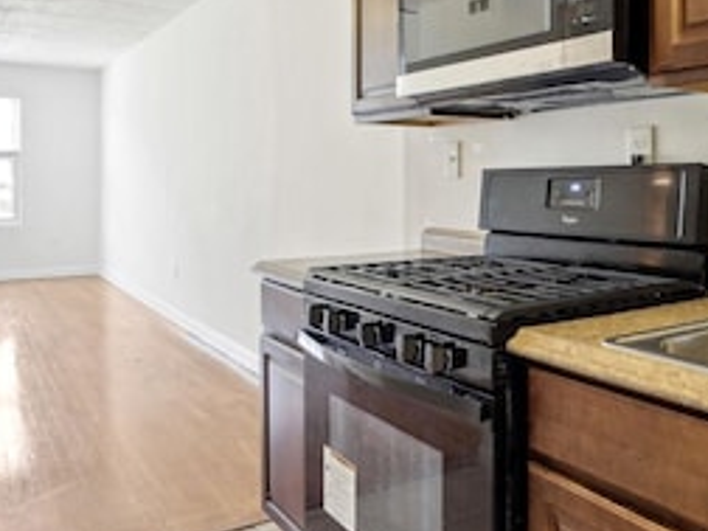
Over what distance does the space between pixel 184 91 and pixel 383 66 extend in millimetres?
3901

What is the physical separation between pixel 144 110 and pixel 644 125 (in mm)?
5901

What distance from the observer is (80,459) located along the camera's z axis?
3386 mm

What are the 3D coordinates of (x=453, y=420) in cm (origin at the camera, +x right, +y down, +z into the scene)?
(20, 28, 139)

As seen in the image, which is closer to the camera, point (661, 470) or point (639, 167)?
point (661, 470)

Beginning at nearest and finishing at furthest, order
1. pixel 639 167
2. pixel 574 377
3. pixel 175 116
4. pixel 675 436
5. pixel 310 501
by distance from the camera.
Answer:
1. pixel 675 436
2. pixel 574 377
3. pixel 639 167
4. pixel 310 501
5. pixel 175 116

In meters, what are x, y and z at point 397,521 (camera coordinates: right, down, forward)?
(0.11, 0.53, 1.64)

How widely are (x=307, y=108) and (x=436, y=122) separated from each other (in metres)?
1.47

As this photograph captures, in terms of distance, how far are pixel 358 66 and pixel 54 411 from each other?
263 cm

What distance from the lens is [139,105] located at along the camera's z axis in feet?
23.3

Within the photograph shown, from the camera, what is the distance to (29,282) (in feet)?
28.0

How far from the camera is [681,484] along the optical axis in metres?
1.01

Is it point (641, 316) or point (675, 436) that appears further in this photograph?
point (641, 316)

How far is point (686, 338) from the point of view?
48.7 inches

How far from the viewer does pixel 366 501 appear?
1.75 m

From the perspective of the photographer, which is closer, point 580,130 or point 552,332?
point 552,332

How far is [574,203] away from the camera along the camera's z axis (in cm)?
184

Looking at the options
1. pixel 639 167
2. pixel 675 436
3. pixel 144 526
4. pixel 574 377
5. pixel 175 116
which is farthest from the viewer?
pixel 175 116

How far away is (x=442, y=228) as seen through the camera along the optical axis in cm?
251

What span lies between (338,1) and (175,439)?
7.05 ft

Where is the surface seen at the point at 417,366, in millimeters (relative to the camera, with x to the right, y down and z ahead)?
(137, 193, 1479)

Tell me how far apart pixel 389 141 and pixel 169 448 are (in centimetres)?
168

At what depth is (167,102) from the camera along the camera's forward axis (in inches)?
245
